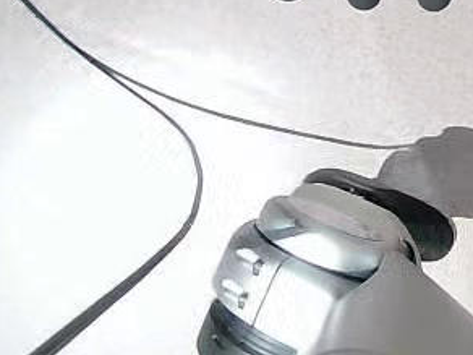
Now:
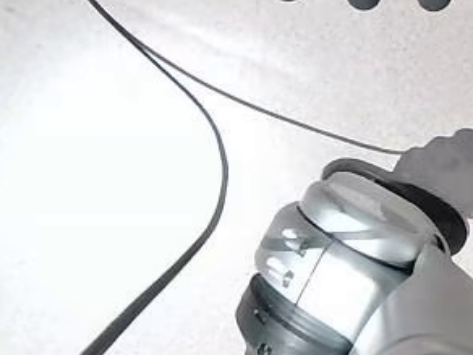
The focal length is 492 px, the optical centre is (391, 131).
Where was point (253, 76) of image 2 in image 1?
[225, 93]
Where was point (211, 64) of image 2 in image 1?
[181, 84]
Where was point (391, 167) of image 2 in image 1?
[374, 172]
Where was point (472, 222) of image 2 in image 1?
[461, 222]
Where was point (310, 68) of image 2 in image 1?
[282, 80]
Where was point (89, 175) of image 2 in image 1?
[67, 207]
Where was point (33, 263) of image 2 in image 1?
[17, 300]
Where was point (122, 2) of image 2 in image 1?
[86, 30]
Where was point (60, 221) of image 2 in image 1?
[41, 255]
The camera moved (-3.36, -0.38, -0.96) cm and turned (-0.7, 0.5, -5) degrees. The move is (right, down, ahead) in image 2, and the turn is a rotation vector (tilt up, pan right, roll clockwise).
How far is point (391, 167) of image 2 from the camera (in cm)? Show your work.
Match in image 1: (374, 172)
Lens distortion: small
Corrected for the turn = (374, 172) rotated by (0.7, -0.5, 5) degrees = (366, 164)
Shift in x = 366 - 391 = -25 px
Pixels from centre = 366 - 391 = -25 px
Depth = (focal length · move right - pixels from centre · move ahead) / shift = (492 · (-3.36) - (-25) · (-0.96)) / (-25) = (-1653.12 - 24) / (-25) = -1677.12 / (-25) = 67.1 cm
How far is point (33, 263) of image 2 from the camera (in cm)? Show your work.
Match in image 1: (17, 300)
Lens distortion: too large to triangulate
Depth ≈ 60.6 cm
